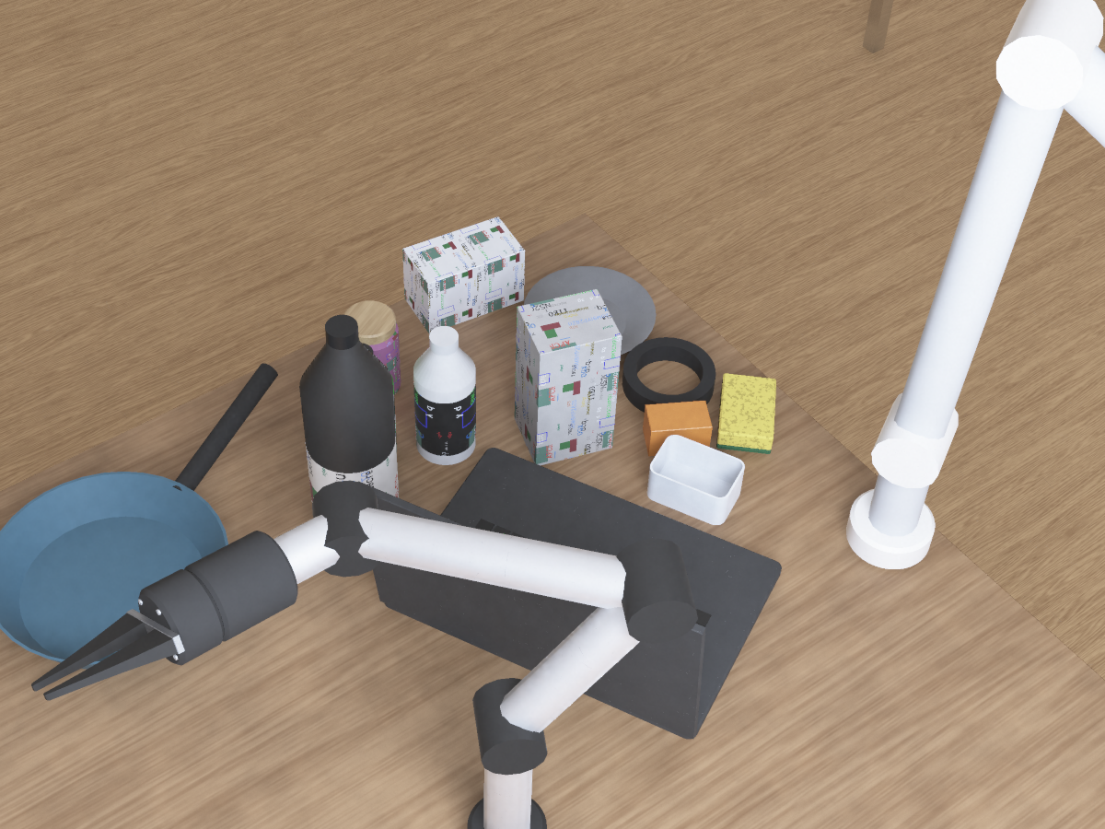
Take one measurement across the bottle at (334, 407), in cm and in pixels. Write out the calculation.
Actual span: about 8.5 cm
Edge pixels: (302, 409), (393, 404)
Apparent span = sqrt((393 - 302)^2 + (409 - 404)^2) = 91 px
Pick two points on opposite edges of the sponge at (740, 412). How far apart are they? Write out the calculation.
Actual span: about 6.1 cm
Edge pixels: (719, 411), (774, 416)
Apparent span = sqrt((774 - 719)^2 + (416 - 411)^2) = 55 px
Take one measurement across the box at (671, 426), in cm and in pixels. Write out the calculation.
Actual span: about 7.4 cm
Edge pixels: (643, 431), (710, 420)
Apparent span = sqrt((710 - 643)^2 + (431 - 420)^2) = 68 px
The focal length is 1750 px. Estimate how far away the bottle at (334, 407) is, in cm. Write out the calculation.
Distance = focal length * actual span / apparent span = 1750 * 8.5 / 91 = 163.5 cm
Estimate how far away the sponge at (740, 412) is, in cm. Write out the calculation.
Distance = focal length * actual span / apparent span = 1750 * 6.1 / 55 = 194.1 cm
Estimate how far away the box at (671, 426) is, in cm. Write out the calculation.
Distance = focal length * actual span / apparent span = 1750 * 7.4 / 68 = 190.4 cm
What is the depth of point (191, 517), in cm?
180.4
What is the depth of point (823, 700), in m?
1.708
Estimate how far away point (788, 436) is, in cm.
194.0
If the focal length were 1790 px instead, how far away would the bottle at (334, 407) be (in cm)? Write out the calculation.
Distance = focal length * actual span / apparent span = 1790 * 8.5 / 91 = 167.2 cm
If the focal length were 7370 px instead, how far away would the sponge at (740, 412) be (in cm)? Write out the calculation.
Distance = focal length * actual span / apparent span = 7370 * 6.1 / 55 = 817.4 cm
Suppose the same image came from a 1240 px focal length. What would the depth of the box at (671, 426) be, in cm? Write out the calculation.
Distance = focal length * actual span / apparent span = 1240 * 7.4 / 68 = 134.9 cm
